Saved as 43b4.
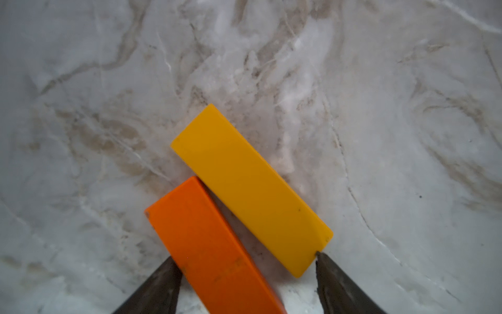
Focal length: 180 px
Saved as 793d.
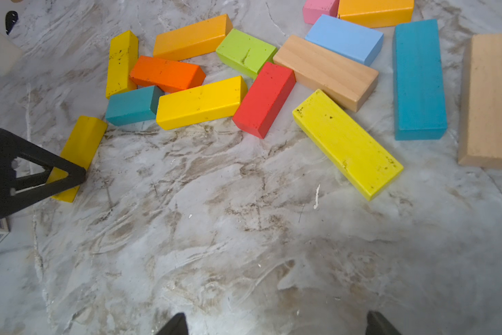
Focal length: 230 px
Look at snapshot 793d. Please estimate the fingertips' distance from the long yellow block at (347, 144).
4.8 in, roughly.

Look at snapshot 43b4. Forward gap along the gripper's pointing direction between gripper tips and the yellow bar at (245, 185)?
Approx. 0.4 in.

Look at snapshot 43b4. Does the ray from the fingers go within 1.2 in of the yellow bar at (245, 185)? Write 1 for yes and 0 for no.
0

